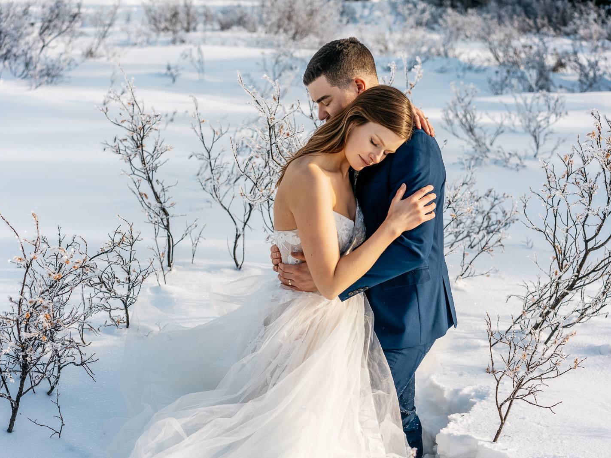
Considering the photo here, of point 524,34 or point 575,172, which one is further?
point 524,34

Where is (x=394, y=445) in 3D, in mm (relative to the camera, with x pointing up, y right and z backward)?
(-882, 363, -2363)

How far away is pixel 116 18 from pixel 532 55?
33.6 feet

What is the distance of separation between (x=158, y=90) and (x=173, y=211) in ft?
12.1

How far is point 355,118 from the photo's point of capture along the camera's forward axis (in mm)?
2275

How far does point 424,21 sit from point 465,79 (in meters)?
4.28

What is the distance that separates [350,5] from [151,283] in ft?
56.7

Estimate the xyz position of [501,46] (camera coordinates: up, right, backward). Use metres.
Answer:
(3.34, 3.58, -10.66)

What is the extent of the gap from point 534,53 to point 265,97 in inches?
199

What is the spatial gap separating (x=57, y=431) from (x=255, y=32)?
41.3 ft

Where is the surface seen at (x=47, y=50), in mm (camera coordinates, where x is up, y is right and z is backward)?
(2976, -4302, -9558)

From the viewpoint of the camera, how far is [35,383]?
8.66 feet

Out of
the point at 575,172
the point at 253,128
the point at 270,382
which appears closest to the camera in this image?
the point at 270,382

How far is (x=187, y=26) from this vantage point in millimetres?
13462

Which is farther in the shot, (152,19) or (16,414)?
(152,19)

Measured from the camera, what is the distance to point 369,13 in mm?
19008

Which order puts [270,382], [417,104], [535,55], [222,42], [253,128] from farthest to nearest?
[222,42] → [535,55] → [417,104] → [253,128] → [270,382]

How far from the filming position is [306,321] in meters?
2.46

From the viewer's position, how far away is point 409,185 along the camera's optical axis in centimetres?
227

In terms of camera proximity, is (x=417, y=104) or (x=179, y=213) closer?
(x=179, y=213)

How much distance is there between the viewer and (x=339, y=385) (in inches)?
91.3

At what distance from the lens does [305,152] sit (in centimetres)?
236

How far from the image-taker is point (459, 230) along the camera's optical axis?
14.4 ft
